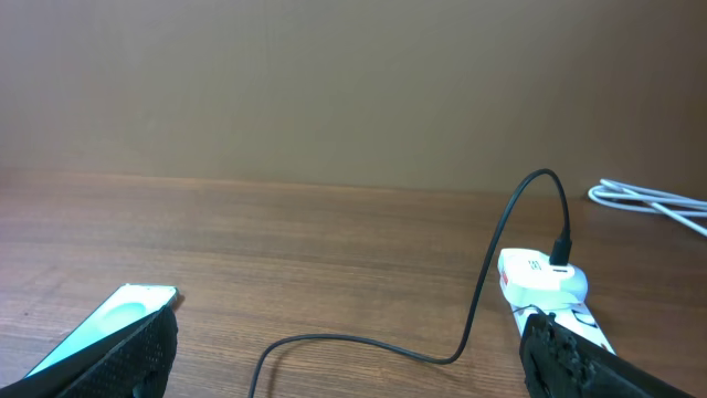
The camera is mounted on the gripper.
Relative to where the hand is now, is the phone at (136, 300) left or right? Left
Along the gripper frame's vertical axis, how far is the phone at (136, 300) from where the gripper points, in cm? Down by 17.5 cm
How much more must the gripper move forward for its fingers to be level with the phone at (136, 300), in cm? 21.5 cm
